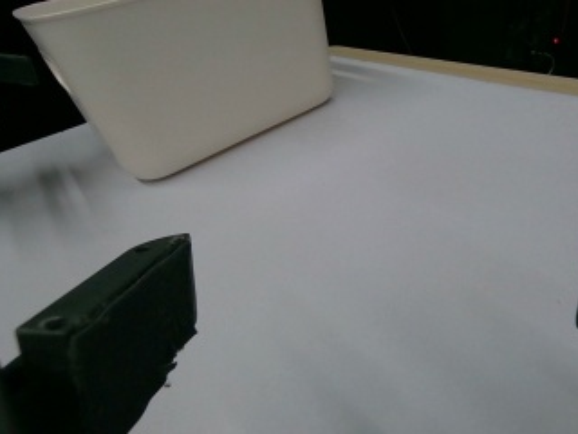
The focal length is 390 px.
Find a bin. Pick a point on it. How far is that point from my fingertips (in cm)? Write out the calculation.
Where the fingertips would meet: at (376, 247), depth ~ 11.2 cm
Bin: at (188, 73), depth ~ 33.4 cm
Forward = object depth - fingertip depth = 33.4 - 11.2 = 22.2 cm
Right of the fingertips ~ -14.3 cm
Down from the fingertips ~ -13.2 cm
Total distance = sqrt(forward**2 + right**2 + down**2) = sqrt(22.2**2 + (-14.3)**2 + (-13.2)**2) = 29.5 cm
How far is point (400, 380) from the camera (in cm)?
17.7
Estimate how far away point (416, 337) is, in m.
0.193
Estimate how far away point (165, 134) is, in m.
0.344
